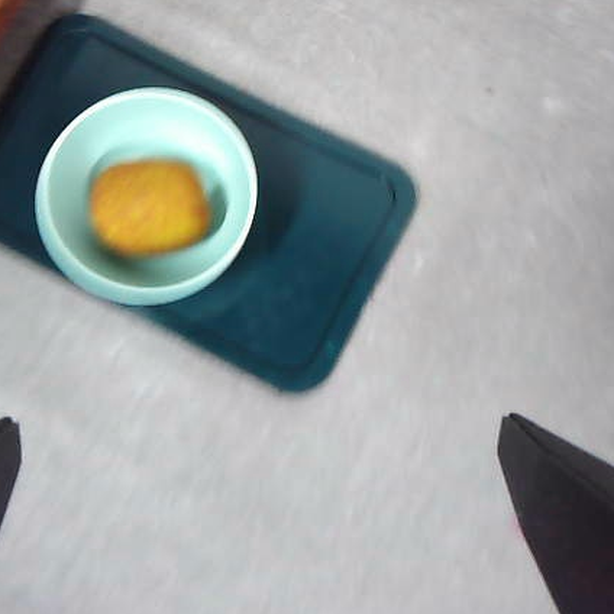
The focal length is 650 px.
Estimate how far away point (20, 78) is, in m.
0.431
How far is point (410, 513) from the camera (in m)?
0.387
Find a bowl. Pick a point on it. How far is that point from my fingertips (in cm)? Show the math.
Where the fingertips would meet: pixel (264, 437), depth ≈ 12.3 cm
Bowl: pixel (146, 278), depth ≈ 37.4 cm
Forward = object depth − fingertip depth = 37.4 − 12.3 = 25.1 cm
Right of the fingertips ≈ -6.5 cm
Down from the fingertips ≈ -3.1 cm
Total distance = √(forward² + right² + down²) = √(25.1² + (-6.5)² + (-3.1)²) = 26.1 cm
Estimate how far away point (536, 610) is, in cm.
37.7
